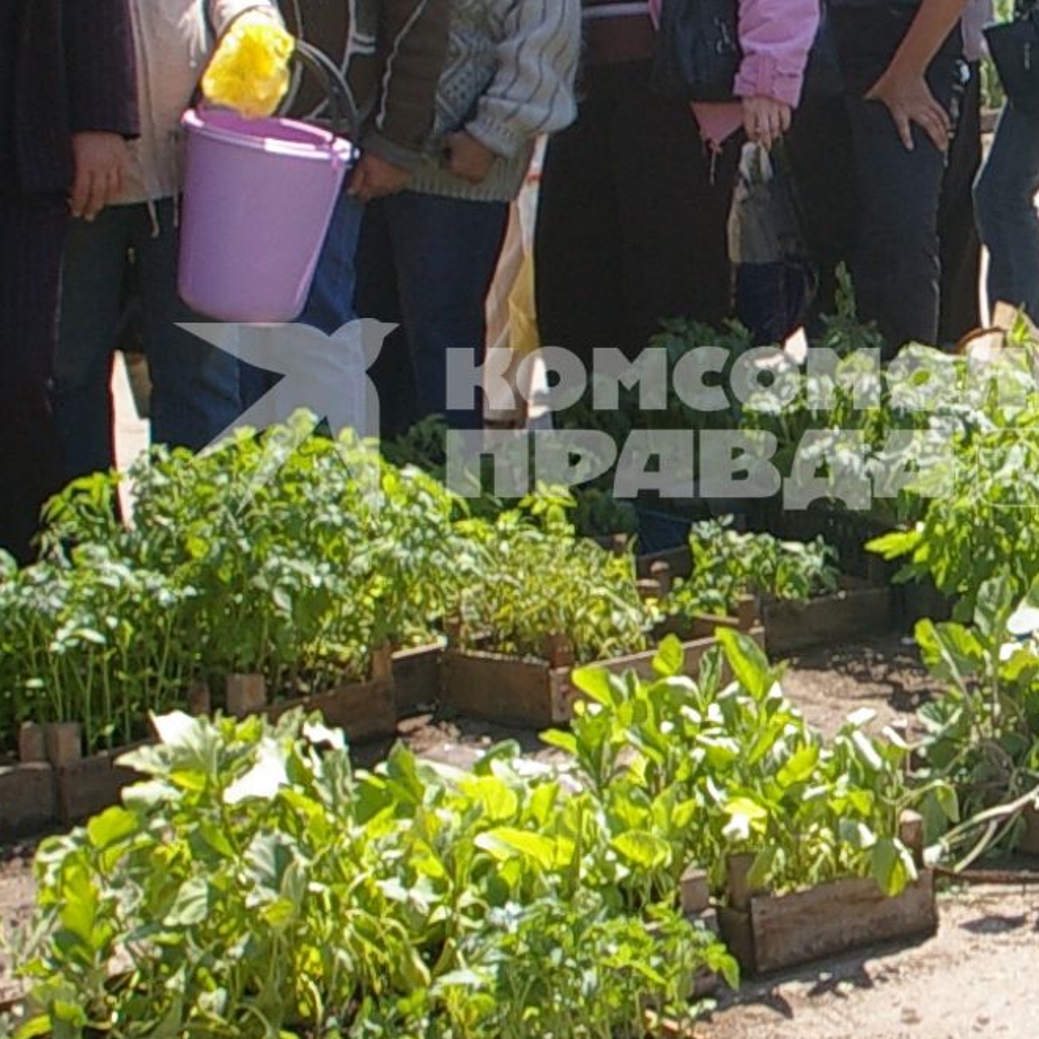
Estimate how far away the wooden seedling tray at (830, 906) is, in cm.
457.0
